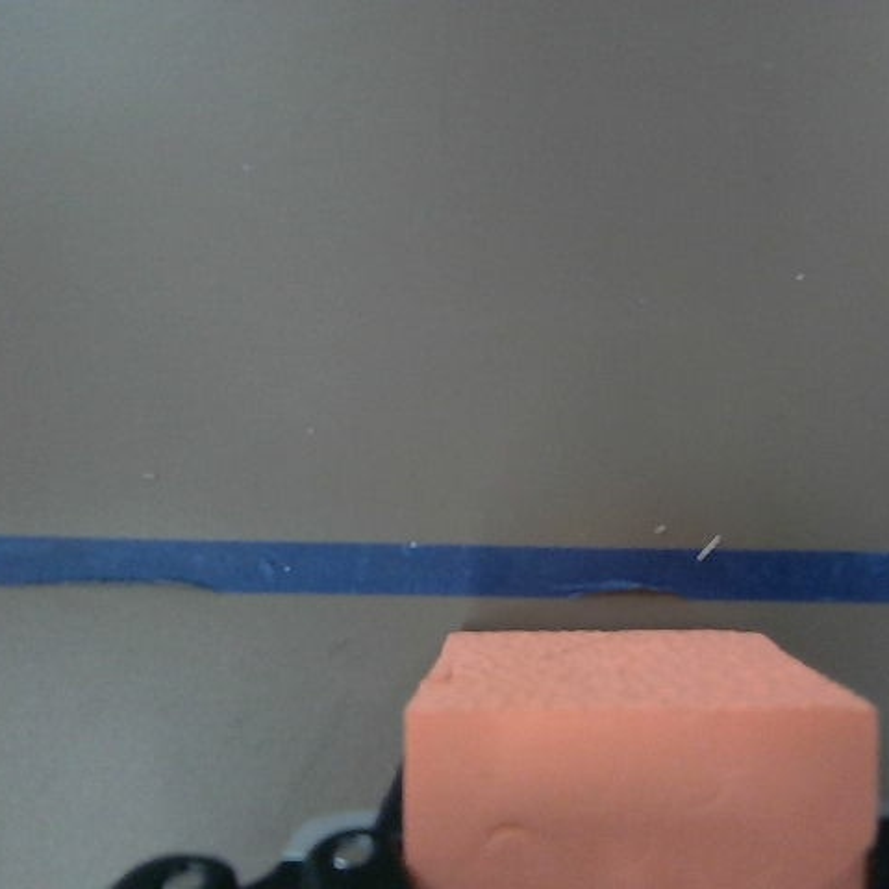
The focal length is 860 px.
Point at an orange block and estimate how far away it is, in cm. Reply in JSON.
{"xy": [643, 758], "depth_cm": 11.0}
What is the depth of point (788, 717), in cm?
11.1
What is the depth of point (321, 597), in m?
0.17
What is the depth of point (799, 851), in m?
0.11
